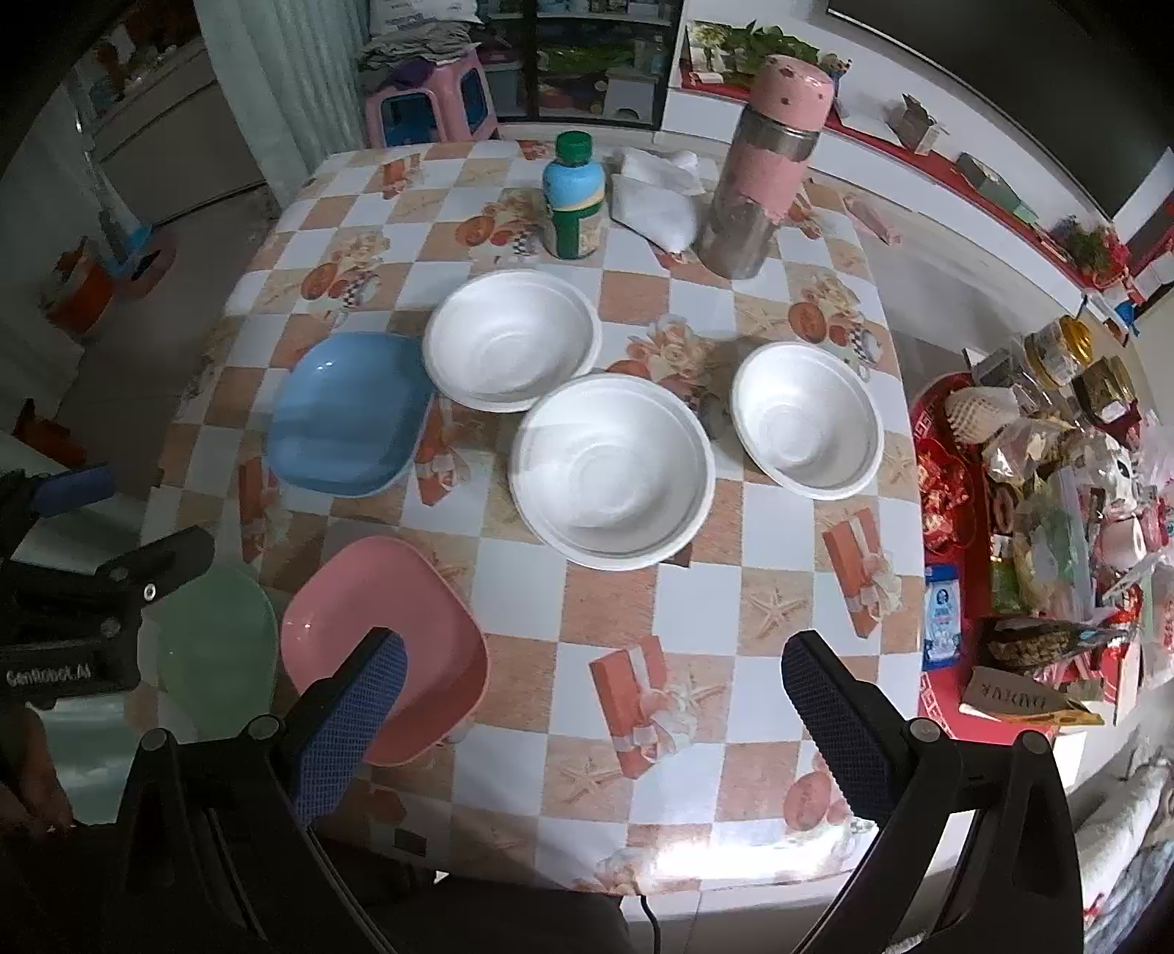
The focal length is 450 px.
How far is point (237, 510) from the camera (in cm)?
30.0
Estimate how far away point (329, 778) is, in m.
0.065
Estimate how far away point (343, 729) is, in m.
0.074
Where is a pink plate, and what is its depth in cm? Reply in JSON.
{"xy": [376, 581], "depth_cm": 29.2}
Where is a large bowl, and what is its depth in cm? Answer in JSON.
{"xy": [609, 461], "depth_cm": 32.6}
